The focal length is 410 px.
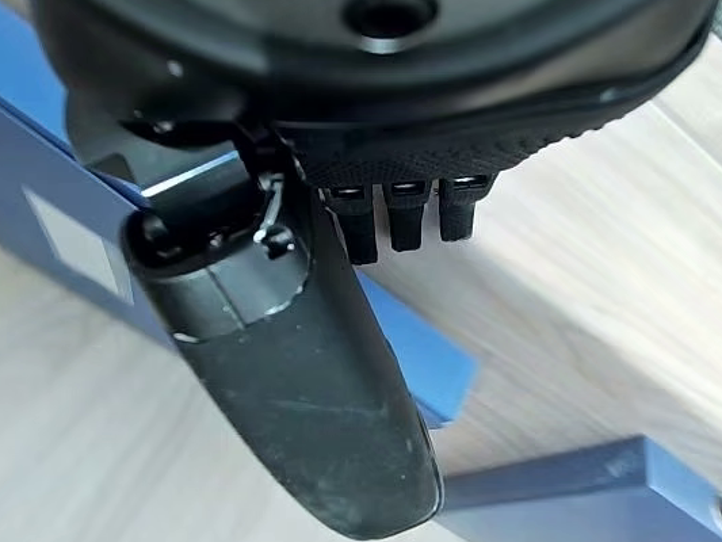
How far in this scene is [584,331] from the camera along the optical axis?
15.6cm

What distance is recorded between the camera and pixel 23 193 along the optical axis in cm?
19.9

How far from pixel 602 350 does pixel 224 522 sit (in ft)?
1.036

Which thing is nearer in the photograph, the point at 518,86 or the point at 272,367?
the point at 518,86

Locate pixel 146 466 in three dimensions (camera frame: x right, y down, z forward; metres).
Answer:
(-0.169, 0.155, 0.316)

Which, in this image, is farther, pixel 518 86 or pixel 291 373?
pixel 291 373

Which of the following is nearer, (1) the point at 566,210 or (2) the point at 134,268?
(2) the point at 134,268

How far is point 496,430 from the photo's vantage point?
22.5 centimetres

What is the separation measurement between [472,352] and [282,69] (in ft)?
0.534

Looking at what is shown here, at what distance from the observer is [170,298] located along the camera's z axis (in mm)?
62

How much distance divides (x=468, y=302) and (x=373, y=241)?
0.055m

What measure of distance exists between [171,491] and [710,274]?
0.365m

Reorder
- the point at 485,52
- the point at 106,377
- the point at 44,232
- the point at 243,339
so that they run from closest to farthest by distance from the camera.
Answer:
the point at 485,52 < the point at 243,339 < the point at 44,232 < the point at 106,377

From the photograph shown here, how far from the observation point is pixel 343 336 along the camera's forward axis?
2.92 inches

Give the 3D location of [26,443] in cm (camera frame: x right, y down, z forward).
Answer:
(-24.3, 12.5, 29.0)

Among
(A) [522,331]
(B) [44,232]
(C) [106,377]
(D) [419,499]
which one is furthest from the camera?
(C) [106,377]

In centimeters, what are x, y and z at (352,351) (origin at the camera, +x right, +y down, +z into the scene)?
(-0.2, 1.5, 7.6)

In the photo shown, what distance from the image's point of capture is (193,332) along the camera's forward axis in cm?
6.4

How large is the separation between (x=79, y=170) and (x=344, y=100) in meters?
0.132

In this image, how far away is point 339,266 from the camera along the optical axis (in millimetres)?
77

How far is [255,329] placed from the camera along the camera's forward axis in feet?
0.214

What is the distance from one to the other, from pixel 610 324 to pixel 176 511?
1.094 feet

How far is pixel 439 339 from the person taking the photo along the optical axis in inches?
6.58
